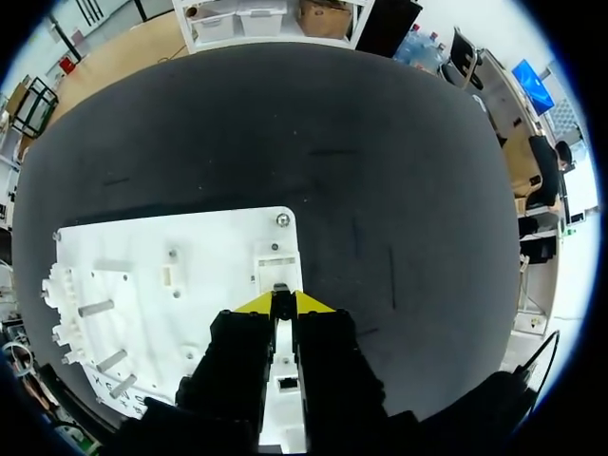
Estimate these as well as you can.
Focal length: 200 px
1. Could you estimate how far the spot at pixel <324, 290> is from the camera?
Looks like 0.143 metres.
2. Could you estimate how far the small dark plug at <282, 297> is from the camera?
Looks like 0.103 metres.
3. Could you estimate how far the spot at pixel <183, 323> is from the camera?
Looks like 0.122 metres.
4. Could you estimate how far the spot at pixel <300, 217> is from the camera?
Looks like 0.148 metres.
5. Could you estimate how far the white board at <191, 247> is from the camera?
Looks like 0.132 metres.
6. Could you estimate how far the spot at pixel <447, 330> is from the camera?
Looks like 0.149 metres.
